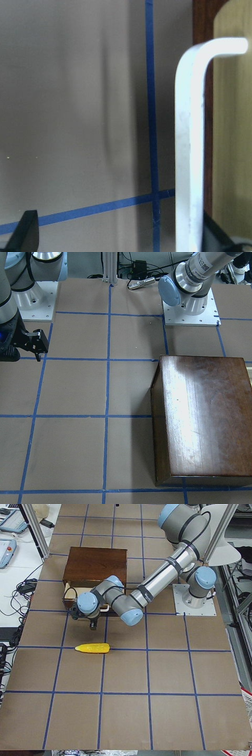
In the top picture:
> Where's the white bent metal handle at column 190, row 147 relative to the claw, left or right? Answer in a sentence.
The white bent metal handle at column 190, row 147 is positioned to the gripper's right.
